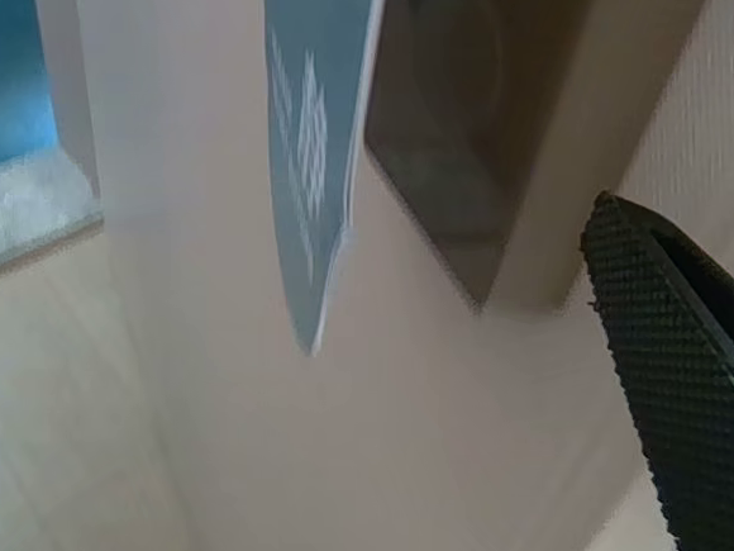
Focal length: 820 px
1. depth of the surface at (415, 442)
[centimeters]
It's about 30.8 cm away.
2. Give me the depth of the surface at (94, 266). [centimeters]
Around 128.4 cm.
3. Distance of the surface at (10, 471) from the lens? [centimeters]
Roughly 103.5 cm.
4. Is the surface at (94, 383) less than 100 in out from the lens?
yes
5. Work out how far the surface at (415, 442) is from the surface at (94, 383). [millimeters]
Estimated: 933 mm.
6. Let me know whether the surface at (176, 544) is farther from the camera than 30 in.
yes
